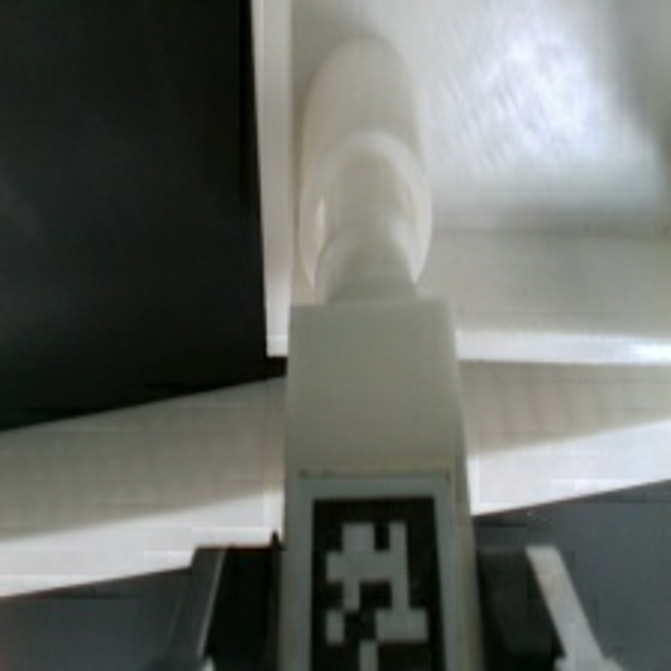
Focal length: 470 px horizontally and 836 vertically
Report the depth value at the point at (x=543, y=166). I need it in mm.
143 mm.
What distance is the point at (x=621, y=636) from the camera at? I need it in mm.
283 mm.
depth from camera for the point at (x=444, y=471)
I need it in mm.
72 mm.
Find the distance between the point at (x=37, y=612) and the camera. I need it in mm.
245 mm.
